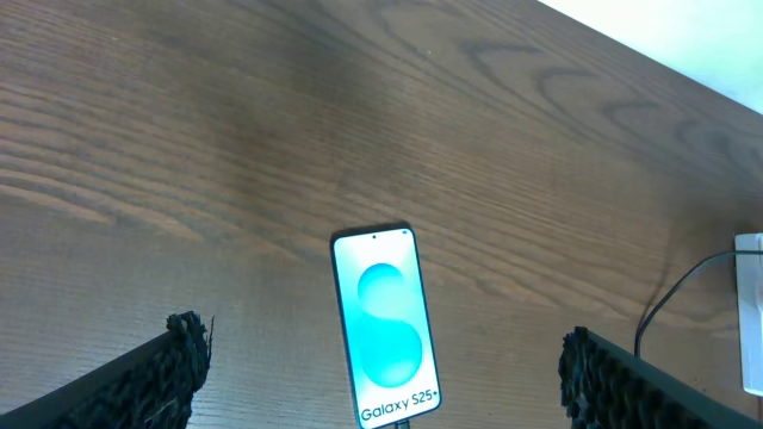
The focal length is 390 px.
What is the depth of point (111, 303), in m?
0.263
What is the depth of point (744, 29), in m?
0.456
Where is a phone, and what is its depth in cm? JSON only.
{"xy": [374, 254], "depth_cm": 32.6}
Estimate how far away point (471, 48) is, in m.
0.409
